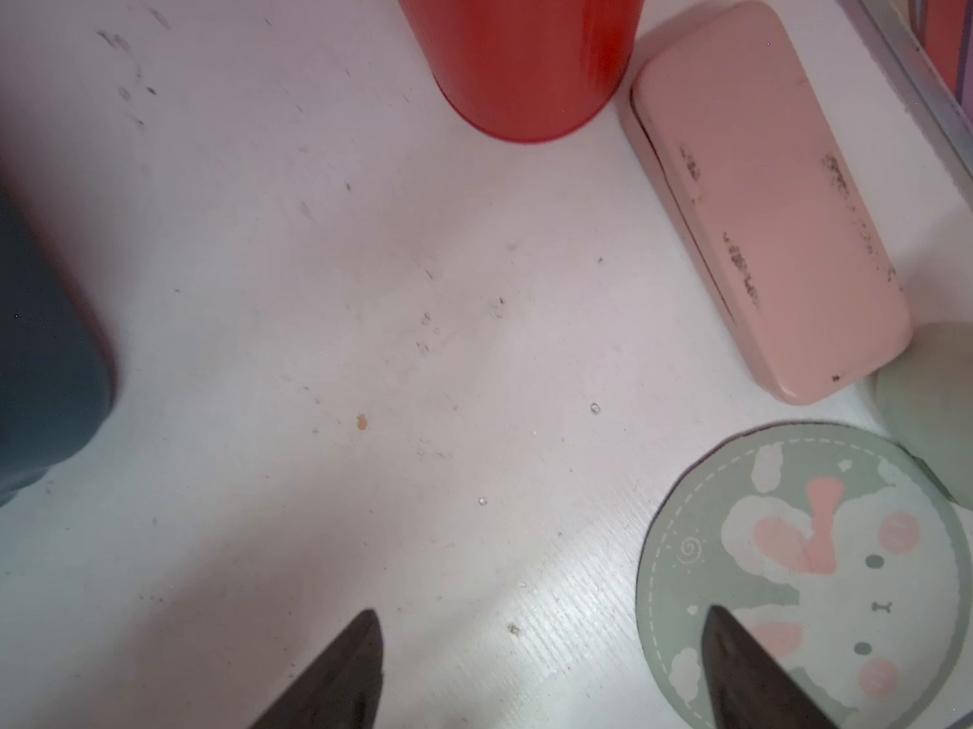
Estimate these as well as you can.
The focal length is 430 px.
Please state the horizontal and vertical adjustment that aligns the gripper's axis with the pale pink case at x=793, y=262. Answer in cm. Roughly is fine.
The gripper should go 11 cm right and 5 cm up.
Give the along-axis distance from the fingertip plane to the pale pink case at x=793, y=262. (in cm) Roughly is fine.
Approximately 14 cm.
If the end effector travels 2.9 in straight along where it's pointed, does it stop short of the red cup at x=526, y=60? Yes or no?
Yes
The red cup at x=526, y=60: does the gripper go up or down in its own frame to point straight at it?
To aim directly at the red cup at x=526, y=60, the end effector must shift, in its own frame, up.
